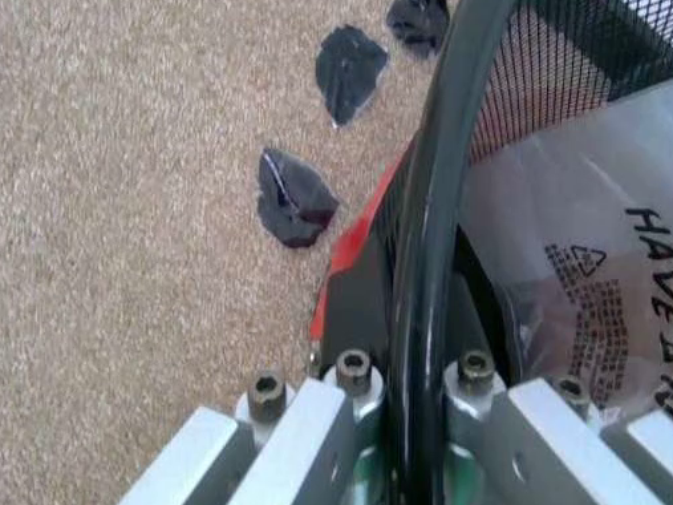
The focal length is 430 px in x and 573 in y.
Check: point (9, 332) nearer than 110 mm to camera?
nope

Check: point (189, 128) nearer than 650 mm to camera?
yep

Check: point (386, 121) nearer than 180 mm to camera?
nope

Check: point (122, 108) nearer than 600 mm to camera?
yep

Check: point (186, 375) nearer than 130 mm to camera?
nope

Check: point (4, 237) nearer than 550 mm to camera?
yep

